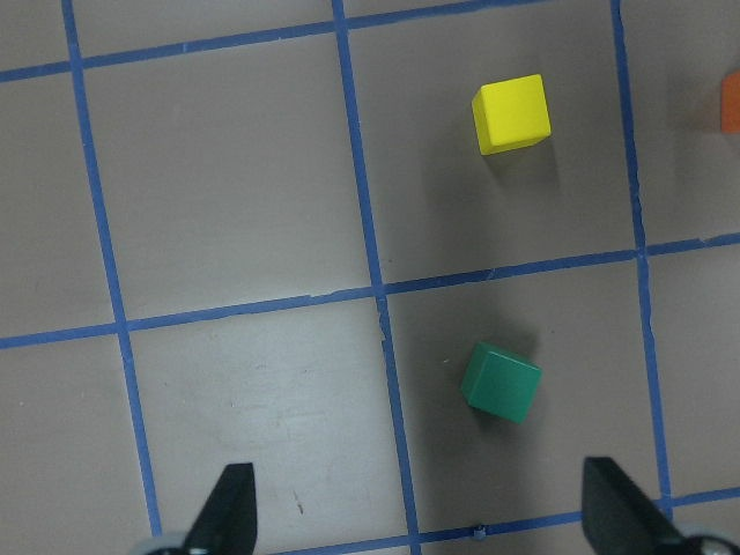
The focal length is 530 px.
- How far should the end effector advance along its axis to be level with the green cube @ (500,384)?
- That'd be 281 millimeters.
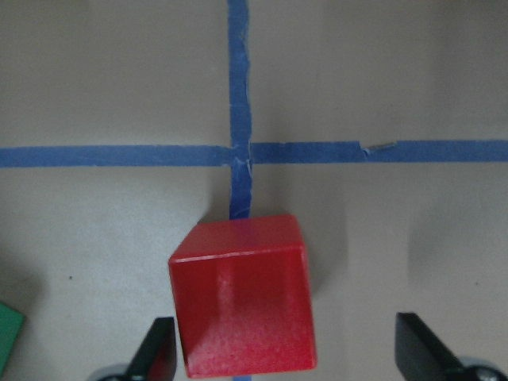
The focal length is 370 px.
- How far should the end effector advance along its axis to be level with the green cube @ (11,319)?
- That'd be 26 millimeters.
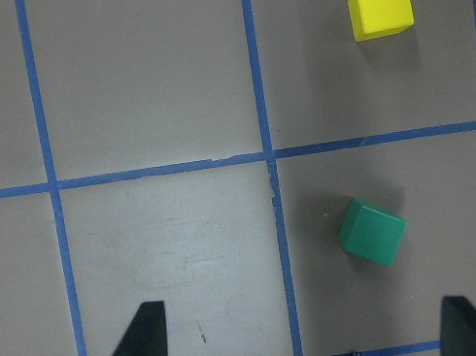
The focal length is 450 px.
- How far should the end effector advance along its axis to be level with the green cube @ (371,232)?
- That'd be 281 millimeters.
